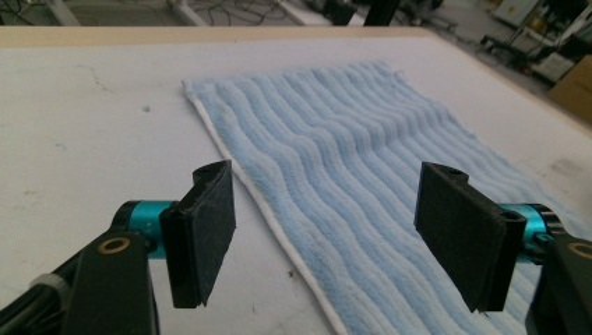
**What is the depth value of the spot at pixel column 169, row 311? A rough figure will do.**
13 centimeters

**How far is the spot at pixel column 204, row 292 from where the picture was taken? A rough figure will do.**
7 centimeters

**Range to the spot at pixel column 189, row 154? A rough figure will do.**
20 centimeters

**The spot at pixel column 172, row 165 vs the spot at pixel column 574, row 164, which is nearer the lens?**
The spot at pixel column 172, row 165

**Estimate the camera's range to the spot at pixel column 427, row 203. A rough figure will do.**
10 centimeters

